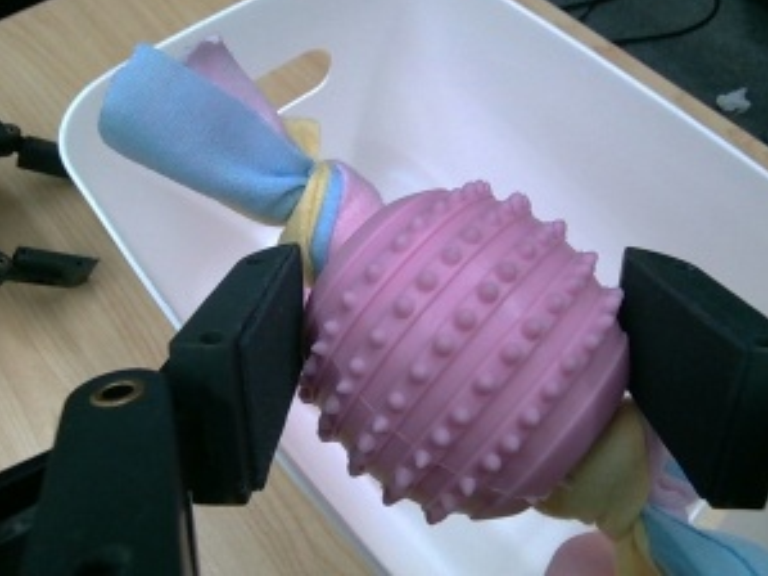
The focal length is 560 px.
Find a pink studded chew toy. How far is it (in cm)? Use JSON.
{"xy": [463, 381], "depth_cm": 8.2}
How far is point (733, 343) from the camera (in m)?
0.069
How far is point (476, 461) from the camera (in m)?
0.083
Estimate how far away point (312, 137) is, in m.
0.120
